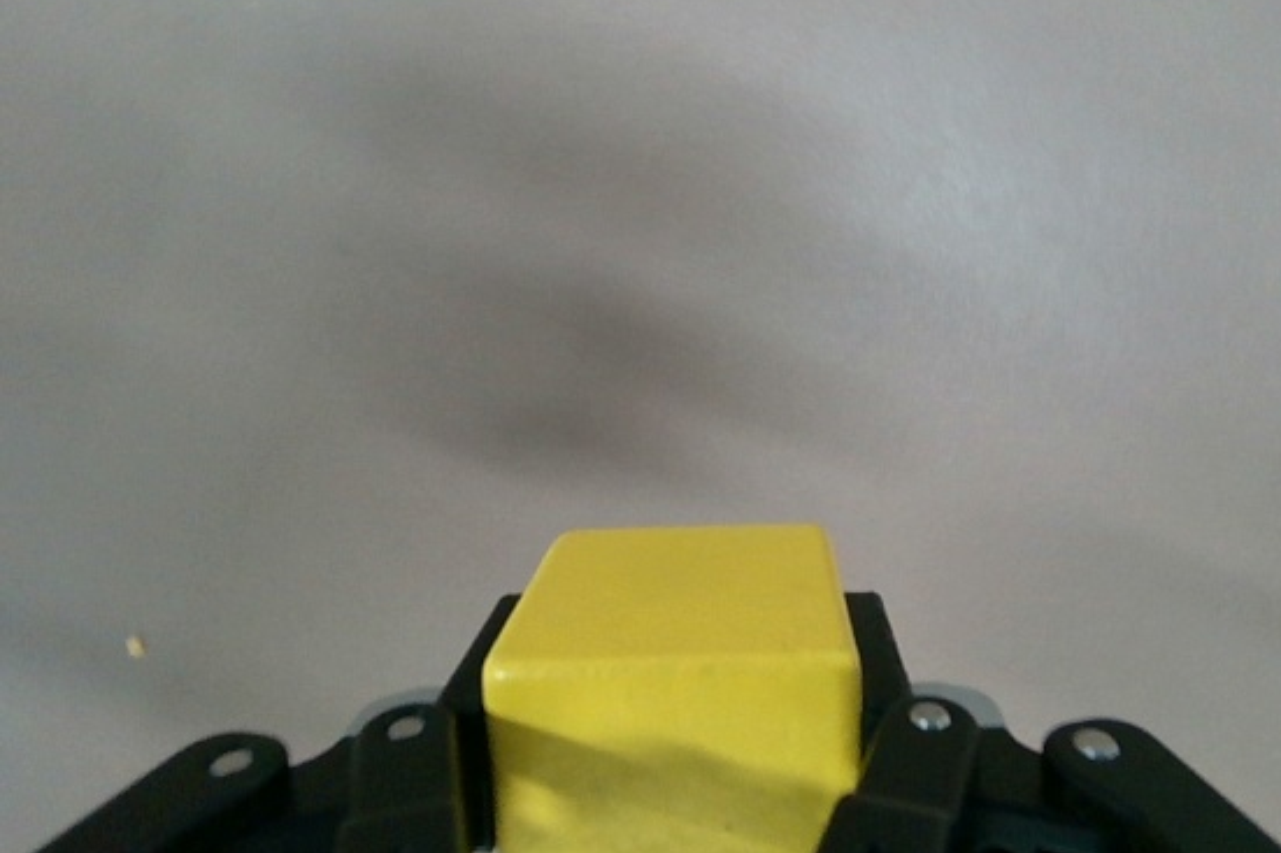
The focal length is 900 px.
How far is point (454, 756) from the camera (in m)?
0.108
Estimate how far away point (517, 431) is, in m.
0.303
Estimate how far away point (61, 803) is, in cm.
33.0
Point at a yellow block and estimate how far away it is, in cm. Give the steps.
Pixel: (677, 679)
Edge pixels: (484, 693), (859, 693)
Apparent size = 859 − 484 = 375 px
Real size ≈ 4.9 cm
Depth = focal length × real size / apparent size = 900 × 4.9 / 375 = 11.8 cm
